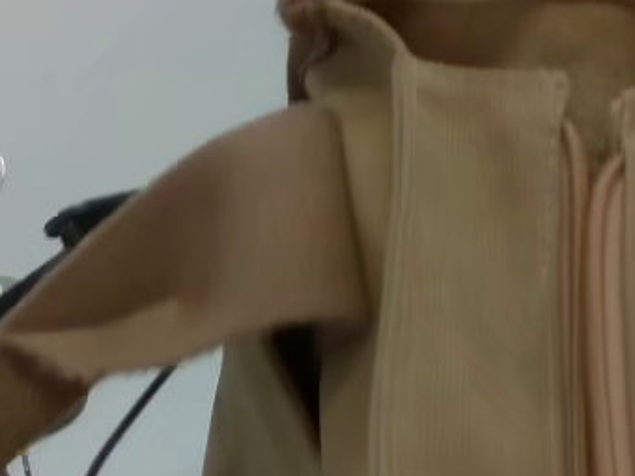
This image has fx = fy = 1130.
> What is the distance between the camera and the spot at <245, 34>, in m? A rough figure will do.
I'd estimate 0.87 meters.
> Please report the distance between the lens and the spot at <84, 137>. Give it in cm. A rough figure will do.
Roughly 83 centimeters from the viewpoint.
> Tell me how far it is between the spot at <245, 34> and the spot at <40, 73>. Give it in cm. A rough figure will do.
The distance is about 16 centimeters.
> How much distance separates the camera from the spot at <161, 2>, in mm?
About 848 millimeters from the camera.
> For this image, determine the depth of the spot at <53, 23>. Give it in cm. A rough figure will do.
It's about 82 centimeters away.
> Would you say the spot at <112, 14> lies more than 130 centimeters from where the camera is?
no
